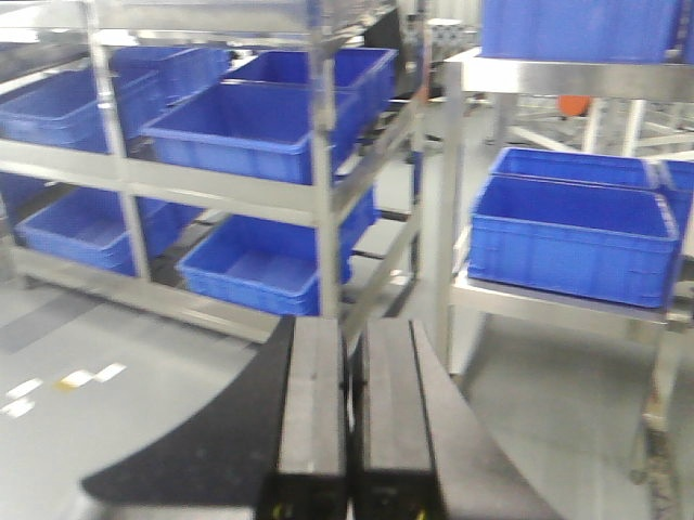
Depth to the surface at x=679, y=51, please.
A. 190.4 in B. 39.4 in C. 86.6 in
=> B.
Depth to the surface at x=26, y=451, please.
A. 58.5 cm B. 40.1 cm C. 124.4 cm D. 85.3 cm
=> C.
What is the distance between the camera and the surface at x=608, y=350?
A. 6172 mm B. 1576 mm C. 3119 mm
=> B.
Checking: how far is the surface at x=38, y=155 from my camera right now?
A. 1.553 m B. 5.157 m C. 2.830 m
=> A.
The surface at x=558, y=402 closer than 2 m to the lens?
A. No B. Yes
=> B.
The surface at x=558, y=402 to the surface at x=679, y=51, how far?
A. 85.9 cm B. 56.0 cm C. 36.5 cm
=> A.
